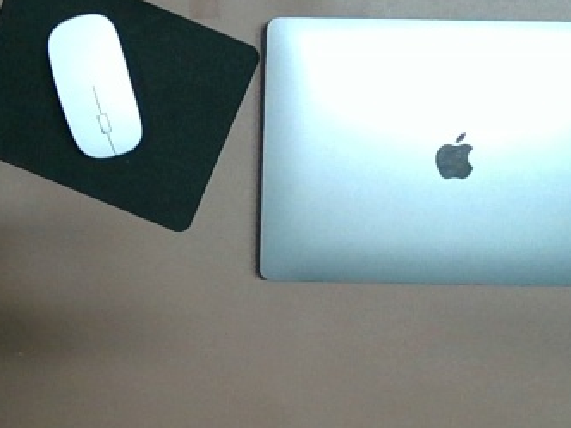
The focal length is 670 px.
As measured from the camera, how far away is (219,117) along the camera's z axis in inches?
21.14

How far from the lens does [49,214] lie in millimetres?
532

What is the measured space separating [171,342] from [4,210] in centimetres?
17.9

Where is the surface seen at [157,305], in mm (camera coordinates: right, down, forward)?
(-109, 77, 555)

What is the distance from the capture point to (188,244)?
55.0 centimetres

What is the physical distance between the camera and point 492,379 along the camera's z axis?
0.60 metres

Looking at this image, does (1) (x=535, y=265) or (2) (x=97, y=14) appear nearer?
(2) (x=97, y=14)

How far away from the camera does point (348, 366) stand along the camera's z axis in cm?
58.1

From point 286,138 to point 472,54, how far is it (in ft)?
0.52

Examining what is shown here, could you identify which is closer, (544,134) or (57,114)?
(57,114)

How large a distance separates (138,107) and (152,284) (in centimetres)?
14.7

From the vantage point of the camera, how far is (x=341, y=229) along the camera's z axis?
0.56 metres

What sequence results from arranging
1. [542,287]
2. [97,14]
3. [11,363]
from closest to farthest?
[97,14], [11,363], [542,287]

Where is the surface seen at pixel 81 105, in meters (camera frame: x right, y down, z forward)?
(-0.158, -0.084, 0.501)

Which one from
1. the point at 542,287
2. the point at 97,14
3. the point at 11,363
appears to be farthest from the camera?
the point at 542,287

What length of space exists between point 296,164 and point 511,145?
0.17 metres

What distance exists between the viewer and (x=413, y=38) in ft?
1.77

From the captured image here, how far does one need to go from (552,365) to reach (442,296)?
4.49 inches

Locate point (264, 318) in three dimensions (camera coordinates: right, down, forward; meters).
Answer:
(-0.020, 0.089, 0.567)

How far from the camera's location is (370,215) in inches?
21.91

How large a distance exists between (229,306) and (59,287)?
0.14 metres

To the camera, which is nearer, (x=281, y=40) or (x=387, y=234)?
(x=281, y=40)

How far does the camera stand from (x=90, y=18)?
0.50 meters
